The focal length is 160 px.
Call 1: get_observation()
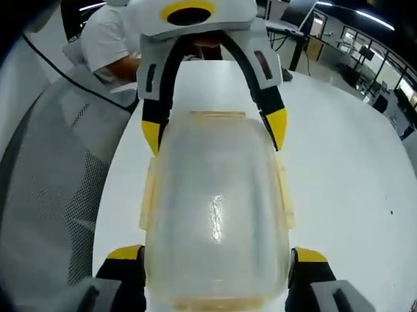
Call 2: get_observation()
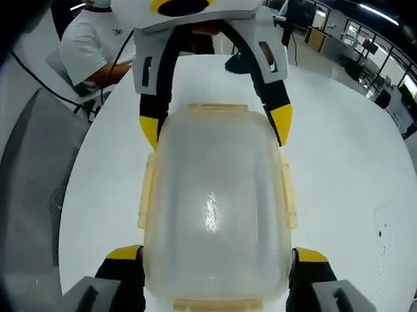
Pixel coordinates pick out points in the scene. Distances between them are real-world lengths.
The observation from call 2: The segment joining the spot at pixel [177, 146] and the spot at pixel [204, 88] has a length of twenty-one centimetres.
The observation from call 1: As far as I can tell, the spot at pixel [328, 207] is seventeen centimetres from the camera.
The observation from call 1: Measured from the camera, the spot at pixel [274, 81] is eleven centimetres away.
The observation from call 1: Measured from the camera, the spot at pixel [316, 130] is twenty-six centimetres away.
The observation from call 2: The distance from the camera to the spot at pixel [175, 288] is eight centimetres.
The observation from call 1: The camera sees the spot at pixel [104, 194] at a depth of nineteen centimetres.
